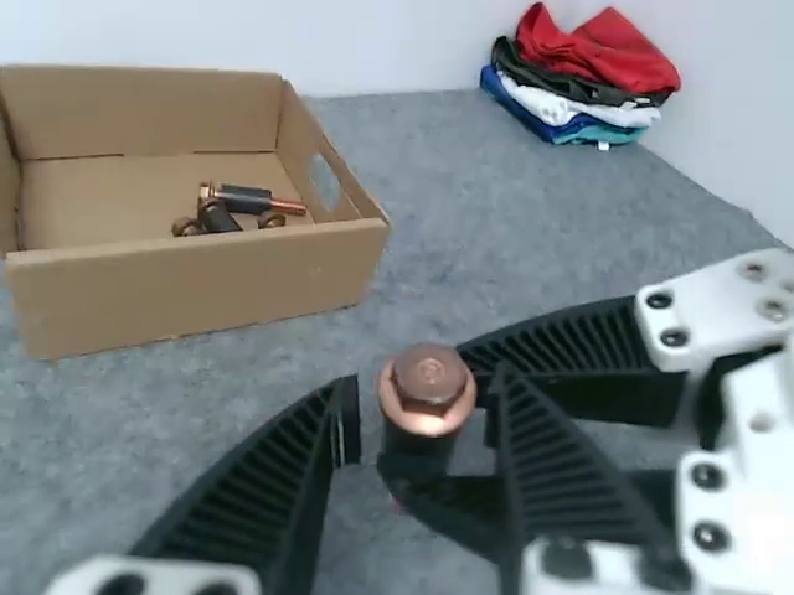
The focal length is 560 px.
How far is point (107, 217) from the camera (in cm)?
36.4
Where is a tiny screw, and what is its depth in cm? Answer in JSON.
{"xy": [710, 536], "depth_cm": 9.2}
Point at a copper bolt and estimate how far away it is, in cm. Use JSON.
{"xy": [428, 389], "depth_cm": 12.0}
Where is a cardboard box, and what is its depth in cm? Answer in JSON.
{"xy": [108, 149], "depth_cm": 40.7}
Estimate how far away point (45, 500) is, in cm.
23.6
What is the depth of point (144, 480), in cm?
25.3
